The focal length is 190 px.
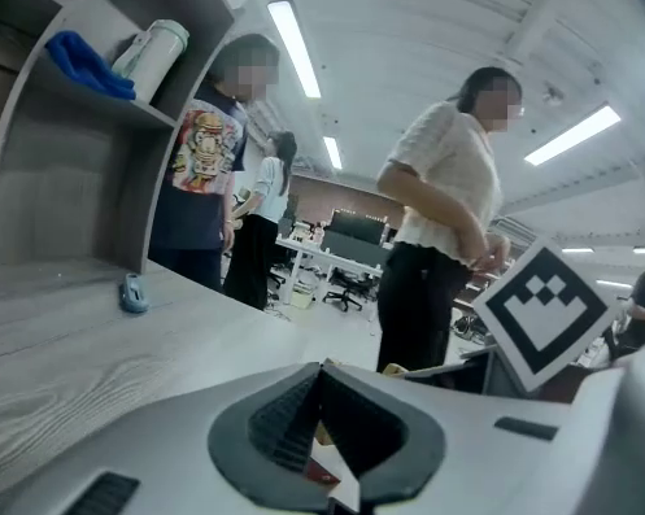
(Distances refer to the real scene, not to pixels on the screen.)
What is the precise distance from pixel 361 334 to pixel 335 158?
327.4 cm

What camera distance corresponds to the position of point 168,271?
0.335 metres

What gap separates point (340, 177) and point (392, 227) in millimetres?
1760

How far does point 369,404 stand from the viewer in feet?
0.213

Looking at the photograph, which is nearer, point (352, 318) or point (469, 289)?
point (352, 318)

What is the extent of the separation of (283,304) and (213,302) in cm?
212.4

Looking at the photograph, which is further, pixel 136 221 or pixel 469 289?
pixel 469 289

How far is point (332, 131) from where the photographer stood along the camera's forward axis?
3247 millimetres

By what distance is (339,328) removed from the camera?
212.3 cm

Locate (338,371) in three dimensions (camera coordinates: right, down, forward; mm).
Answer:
(8, 58, 91)

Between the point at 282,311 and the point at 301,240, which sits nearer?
the point at 282,311

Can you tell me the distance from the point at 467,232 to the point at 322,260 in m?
1.879

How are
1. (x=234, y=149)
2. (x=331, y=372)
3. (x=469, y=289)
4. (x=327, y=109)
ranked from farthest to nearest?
(x=469, y=289)
(x=327, y=109)
(x=234, y=149)
(x=331, y=372)

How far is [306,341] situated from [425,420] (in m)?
0.234

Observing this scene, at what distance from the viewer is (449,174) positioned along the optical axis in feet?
1.487

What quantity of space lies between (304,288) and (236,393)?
2.368 metres

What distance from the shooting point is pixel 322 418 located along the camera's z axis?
0.092 m

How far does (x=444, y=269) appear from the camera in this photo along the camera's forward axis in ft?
1.434

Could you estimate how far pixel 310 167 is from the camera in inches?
186.90

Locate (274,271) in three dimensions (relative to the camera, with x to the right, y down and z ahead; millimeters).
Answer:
(-864, 254, 3447)

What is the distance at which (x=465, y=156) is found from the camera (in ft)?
1.431

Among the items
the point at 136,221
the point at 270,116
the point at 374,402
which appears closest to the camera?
the point at 374,402

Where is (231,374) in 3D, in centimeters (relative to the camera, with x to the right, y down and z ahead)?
(-8.6, 11.0, 15.7)
